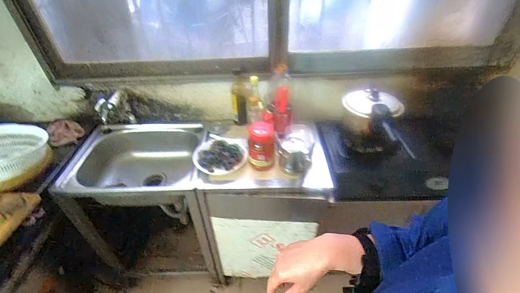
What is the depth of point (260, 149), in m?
0.888
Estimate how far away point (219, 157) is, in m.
0.984
